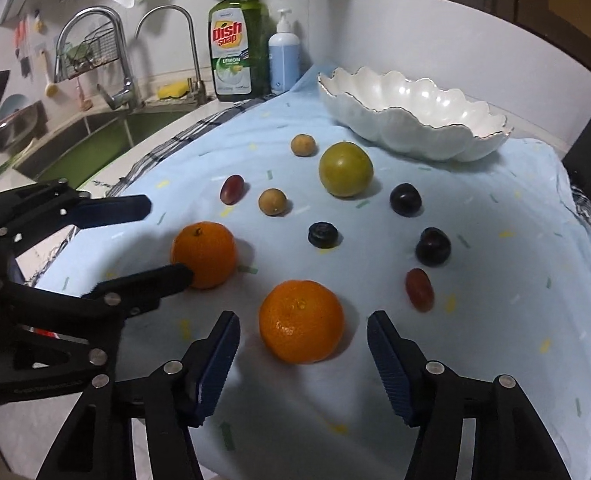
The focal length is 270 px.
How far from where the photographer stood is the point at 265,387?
11.9 centimetres

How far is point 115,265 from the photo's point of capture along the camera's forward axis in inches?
7.00

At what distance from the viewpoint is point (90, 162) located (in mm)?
548

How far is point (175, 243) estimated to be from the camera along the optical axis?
15.4cm

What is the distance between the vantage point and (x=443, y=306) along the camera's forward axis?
0.150m

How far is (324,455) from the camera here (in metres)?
0.092

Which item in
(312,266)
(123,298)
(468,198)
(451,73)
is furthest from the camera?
(451,73)

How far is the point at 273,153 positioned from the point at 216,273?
0.182 meters

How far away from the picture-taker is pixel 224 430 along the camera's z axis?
3.97 inches

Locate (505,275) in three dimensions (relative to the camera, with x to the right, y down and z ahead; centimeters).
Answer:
(16.7, 2.8, 16.2)

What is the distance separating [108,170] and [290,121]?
0.277 metres

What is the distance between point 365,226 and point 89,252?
0.801 feet

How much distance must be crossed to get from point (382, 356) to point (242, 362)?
75 millimetres

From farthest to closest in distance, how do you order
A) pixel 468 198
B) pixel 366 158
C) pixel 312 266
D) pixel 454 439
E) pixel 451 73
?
pixel 451 73
pixel 468 198
pixel 366 158
pixel 312 266
pixel 454 439

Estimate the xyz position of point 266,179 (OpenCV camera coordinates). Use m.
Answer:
(-0.028, -0.059, 0.253)

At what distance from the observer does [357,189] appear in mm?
217

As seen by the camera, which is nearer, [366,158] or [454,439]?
[454,439]

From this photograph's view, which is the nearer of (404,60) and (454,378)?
(454,378)

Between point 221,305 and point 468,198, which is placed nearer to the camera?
point 221,305

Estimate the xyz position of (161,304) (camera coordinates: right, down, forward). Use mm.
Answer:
(-86, 41, 152)

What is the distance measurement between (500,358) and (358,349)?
9.5 cm

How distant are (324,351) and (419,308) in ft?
0.240

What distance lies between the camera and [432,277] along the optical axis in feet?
0.549
